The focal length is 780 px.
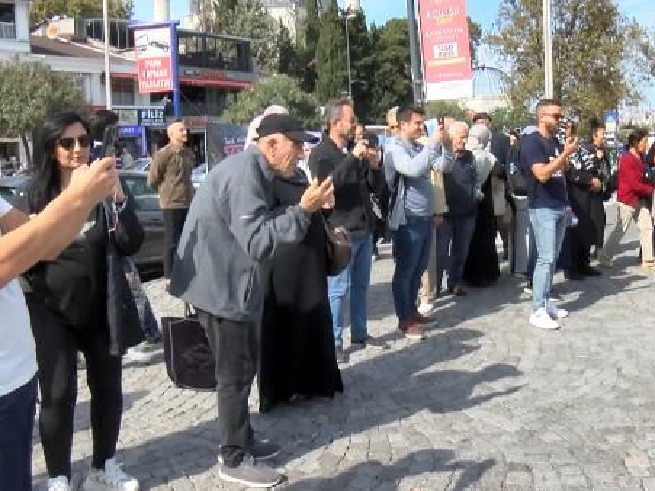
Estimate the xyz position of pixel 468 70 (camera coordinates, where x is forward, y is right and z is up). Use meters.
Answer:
(10.46, 1.91, 2.37)

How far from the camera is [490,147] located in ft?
29.7

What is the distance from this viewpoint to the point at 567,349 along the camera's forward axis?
19.7ft

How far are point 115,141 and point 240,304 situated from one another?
1072 mm

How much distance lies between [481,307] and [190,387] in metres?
4.20

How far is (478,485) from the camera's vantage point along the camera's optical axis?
370 cm

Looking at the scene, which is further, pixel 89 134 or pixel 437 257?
pixel 437 257

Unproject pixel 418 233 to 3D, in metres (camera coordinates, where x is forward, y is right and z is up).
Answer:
(6.51, 0.77, 0.10)

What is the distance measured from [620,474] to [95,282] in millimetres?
2673

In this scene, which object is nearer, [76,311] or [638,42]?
[76,311]

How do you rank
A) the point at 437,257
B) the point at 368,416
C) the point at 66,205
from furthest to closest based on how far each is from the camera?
the point at 437,257, the point at 368,416, the point at 66,205

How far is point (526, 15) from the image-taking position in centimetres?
2373

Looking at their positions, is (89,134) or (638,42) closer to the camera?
(89,134)

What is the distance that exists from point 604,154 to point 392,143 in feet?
13.5

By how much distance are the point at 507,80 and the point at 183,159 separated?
18392mm

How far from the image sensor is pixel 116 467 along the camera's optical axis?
12.5 ft

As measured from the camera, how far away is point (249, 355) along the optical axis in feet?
12.5

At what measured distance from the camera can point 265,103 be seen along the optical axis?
45223mm

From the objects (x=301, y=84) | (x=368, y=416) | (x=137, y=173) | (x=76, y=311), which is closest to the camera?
(x=76, y=311)

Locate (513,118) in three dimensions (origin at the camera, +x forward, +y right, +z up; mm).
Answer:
(26723, 6441, 4404)

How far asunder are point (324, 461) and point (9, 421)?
2.22m

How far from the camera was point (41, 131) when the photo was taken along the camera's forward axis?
3.61 m

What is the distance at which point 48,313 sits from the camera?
3532mm
